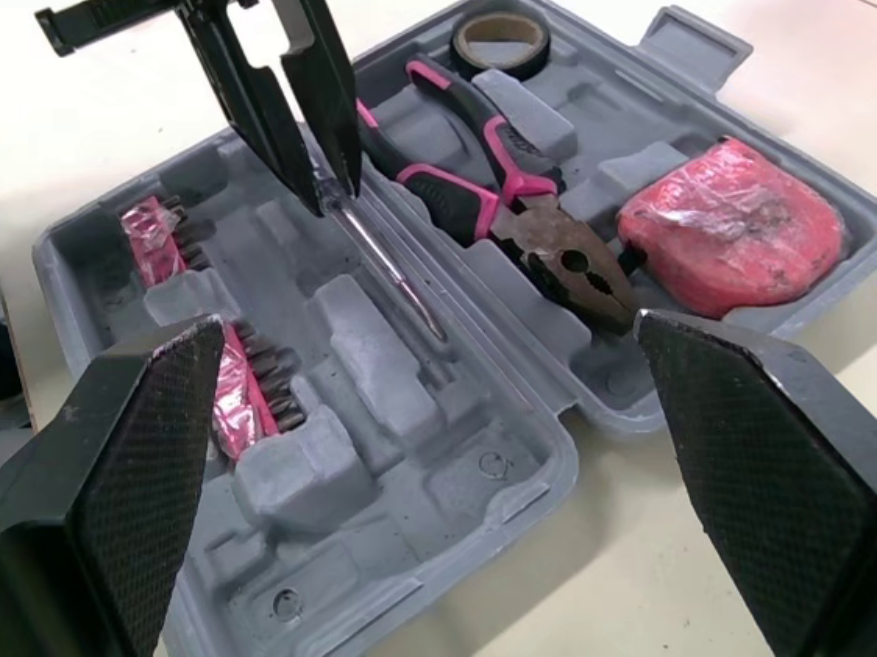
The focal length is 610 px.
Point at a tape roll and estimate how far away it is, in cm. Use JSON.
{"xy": [501, 39], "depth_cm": 27.6}
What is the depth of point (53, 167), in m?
0.299
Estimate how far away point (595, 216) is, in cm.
21.1
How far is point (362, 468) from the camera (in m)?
0.177
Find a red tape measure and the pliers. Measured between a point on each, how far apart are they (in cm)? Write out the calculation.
Red tape measure: at (729, 228), depth ≈ 18.9 cm
Pliers: at (546, 236), depth ≈ 20.5 cm
Difference across the image ≈ 5.3 cm
Depth difference = 20.5 - 18.9 = 1.6 cm
Total distance = √(difference across the image² + depth difference²) = √(5.3² + 1.6²) = 5.5 cm
